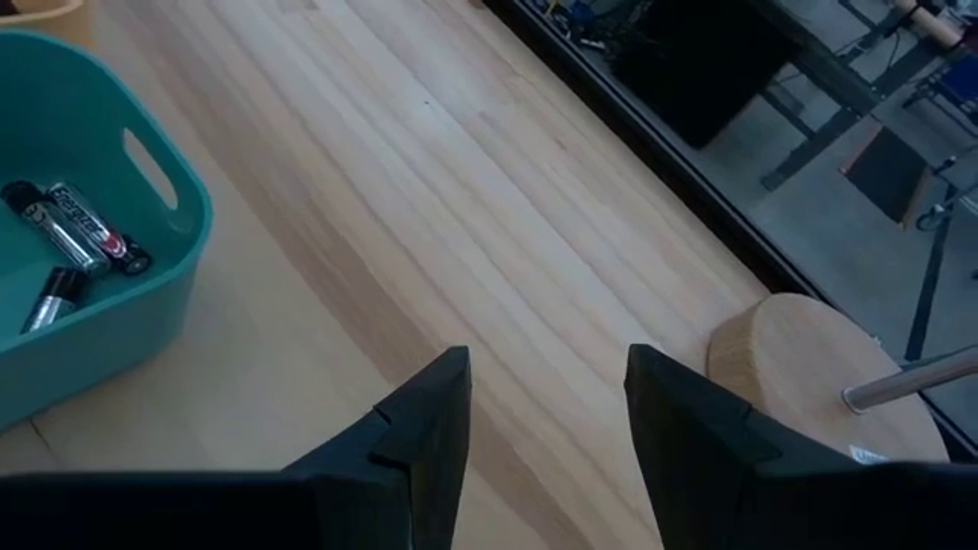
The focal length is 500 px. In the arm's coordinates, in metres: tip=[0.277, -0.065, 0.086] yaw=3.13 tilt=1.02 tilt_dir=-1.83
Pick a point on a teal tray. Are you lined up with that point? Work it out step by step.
Teal tray: at (145, 291)
Where the gripper would land if lowered vertically: (415, 475)
Gap right in the picture ≈ -0.090 m
Gap up in the picture ≈ 0.024 m
Picture right, in the arm's axes = (cos(yaw), sin(yaw)) = (cos(3.13), sin(3.13)) = (-1.000, 0.012)
Picture up, in the arm's axes = (-sin(yaw), cos(yaw)) = (-0.012, -1.000)
Move = gap right × picture right + gap up × picture up = -0.090 × (-1.000, 0.012) + 0.024 × (-0.012, -1.000) = (0.090, -0.025) m
New position = tip + move = (0.277, -0.065) + (0.090, -0.025) = (0.367, -0.090) m
Length of the move = √(0.090² + (-0.025)²) = 0.093 m
Lined up (within 0.02 m)? 0.093 ≥ 0.02, so no
